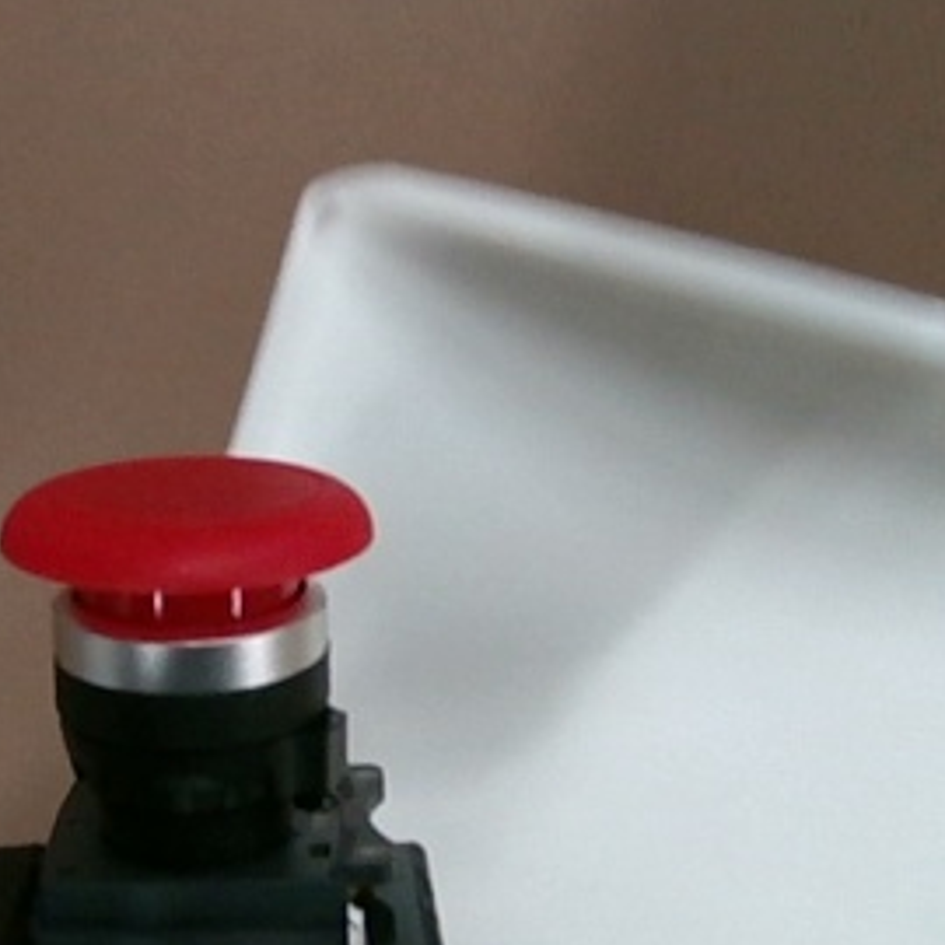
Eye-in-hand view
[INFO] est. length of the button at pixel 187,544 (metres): 0.037
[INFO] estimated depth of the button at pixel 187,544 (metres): 0.133
